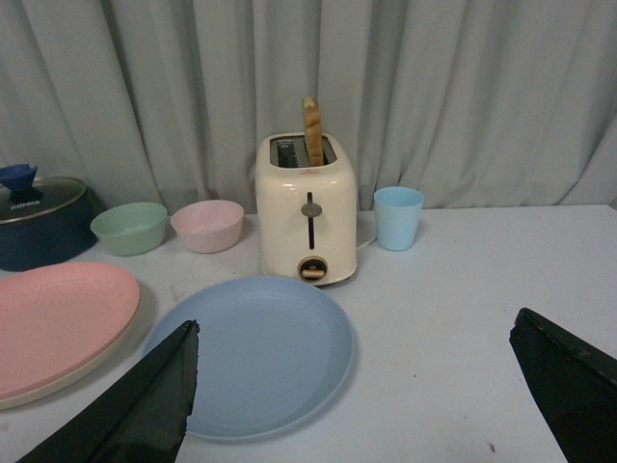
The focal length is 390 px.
- By how much should the gripper move forward to bring its tips level with the blue plate located at (277, 338)?
[1] 9.9 inches
[2] 2.8 inches
[3] 6.5 inches
[4] 4.2 inches
- [1] 9.9 inches
- Work out how far the toaster is from the camera's viewpoint.
[1] 34.4 inches
[2] 18.1 inches
[3] 9.6 inches
[4] 5.0 inches
- [2] 18.1 inches
- On which side, left or right, of the fingers is the blue plate located at (277, 338)?
[1] left
[2] right
- [1] left
- How far do I shift left or right to line up with the toaster?
- 0.5 inches to the left
- In the wrist-mounted camera's frame, is an up or a down shift needed to point at the blue plate located at (277, 338)?
[1] up
[2] down
- [2] down
